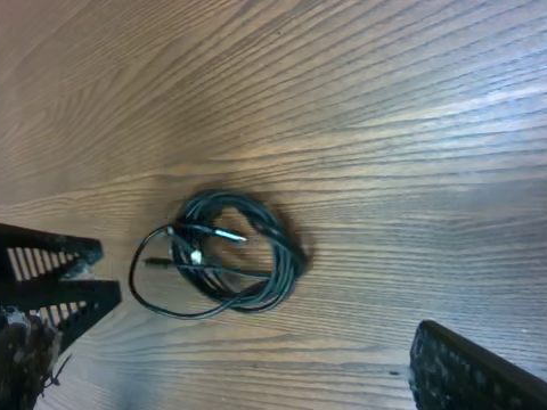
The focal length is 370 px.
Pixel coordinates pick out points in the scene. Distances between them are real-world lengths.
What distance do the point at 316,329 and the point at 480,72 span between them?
216 mm

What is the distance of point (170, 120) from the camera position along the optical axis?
36.4 centimetres

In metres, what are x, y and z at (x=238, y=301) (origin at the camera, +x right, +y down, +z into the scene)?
(-0.032, 0.087, 0.332)

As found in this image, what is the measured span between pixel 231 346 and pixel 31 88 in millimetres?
463

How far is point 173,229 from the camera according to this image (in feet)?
1.15

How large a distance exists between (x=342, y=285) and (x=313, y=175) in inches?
3.43

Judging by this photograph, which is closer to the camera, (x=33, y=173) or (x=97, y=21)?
(x=97, y=21)

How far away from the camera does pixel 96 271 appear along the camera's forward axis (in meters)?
0.47

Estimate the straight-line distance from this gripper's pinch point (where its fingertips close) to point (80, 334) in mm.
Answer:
146

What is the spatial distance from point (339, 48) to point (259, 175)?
0.12 metres

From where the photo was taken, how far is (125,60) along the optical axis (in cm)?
38.9

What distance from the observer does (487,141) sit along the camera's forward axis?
0.23 m

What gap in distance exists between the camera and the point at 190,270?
356 mm

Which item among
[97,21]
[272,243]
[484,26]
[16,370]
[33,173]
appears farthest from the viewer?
[33,173]

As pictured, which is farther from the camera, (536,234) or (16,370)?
(536,234)

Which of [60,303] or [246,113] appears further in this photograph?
[246,113]

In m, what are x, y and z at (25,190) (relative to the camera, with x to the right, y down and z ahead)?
(-0.396, -0.023, 0.551)

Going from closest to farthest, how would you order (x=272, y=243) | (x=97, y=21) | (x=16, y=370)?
(x=16, y=370) → (x=272, y=243) → (x=97, y=21)

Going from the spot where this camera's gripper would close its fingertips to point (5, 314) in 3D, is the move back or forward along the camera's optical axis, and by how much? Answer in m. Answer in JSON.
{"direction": "forward", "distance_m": 0.069}

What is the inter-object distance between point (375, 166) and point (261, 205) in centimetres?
9.7

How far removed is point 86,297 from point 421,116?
0.23 m

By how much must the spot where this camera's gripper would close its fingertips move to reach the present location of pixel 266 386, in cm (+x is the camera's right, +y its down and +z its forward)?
(0.2, 13.4, 24.9)

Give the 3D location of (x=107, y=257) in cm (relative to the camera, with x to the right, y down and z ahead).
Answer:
(-21.1, 6.8, 45.2)

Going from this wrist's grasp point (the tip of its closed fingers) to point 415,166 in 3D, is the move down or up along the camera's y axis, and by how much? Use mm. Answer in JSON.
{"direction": "up", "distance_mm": 60}

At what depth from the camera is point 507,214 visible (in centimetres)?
23.1

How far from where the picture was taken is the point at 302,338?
31.6 centimetres

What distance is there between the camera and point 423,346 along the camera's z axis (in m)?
0.09
